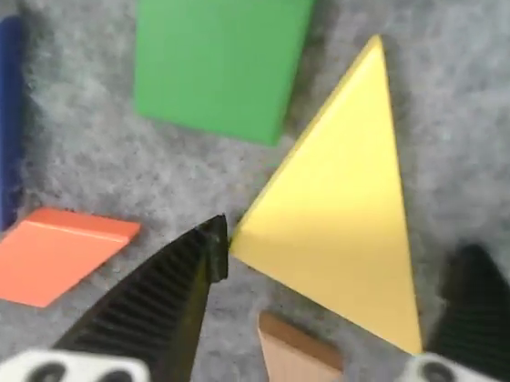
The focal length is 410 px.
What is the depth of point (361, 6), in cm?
8.4
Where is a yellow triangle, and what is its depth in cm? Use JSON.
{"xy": [342, 209], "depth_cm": 10.5}
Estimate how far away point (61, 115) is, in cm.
10.9
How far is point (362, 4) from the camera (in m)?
0.084
